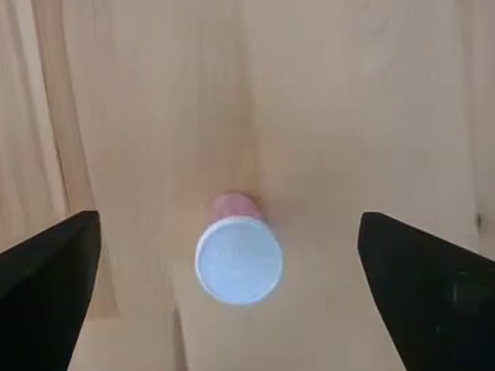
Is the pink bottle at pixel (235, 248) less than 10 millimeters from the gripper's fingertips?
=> no
